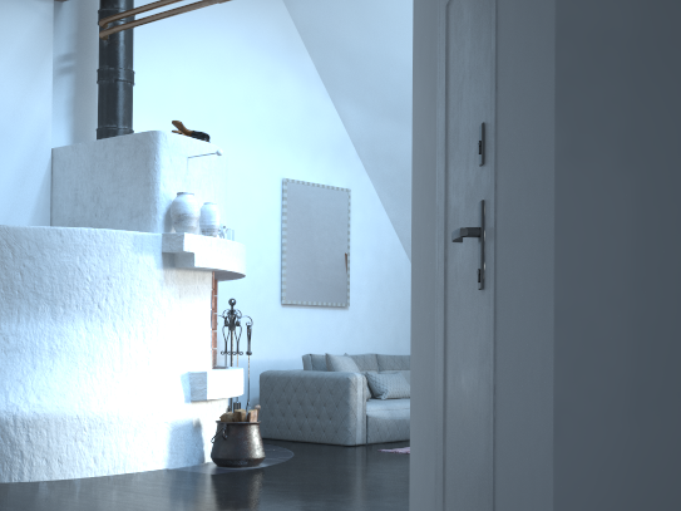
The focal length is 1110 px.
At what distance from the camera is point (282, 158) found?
34.8 feet

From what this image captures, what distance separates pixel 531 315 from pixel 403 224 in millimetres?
9573

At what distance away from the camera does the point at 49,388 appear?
22.4ft

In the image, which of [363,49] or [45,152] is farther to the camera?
[363,49]

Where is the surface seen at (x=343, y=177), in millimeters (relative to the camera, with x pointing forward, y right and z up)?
(11254, 24, 778)

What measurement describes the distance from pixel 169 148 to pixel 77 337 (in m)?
1.49

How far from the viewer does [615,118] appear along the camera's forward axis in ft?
6.38

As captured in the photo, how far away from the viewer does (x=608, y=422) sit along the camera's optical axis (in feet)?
6.26

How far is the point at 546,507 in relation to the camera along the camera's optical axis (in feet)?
6.61

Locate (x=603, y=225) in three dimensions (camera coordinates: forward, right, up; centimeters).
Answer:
(194, 46, 5)

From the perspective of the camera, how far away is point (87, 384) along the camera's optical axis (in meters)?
7.00

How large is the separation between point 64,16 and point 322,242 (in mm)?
3396

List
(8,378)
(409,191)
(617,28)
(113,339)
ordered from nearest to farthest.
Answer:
1. (617,28)
2. (8,378)
3. (113,339)
4. (409,191)

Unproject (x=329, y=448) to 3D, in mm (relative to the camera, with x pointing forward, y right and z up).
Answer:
(8949, -92, -1567)

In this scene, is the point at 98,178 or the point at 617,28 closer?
the point at 617,28

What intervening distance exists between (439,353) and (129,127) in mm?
5683

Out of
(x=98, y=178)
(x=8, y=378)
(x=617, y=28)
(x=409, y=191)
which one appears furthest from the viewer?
(x=409, y=191)

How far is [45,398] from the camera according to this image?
6792mm

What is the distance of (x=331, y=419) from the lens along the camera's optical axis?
929cm

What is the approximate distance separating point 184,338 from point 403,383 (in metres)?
3.23

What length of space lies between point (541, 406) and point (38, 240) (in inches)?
220

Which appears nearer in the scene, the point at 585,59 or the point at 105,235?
the point at 585,59

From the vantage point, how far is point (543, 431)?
2.05 metres
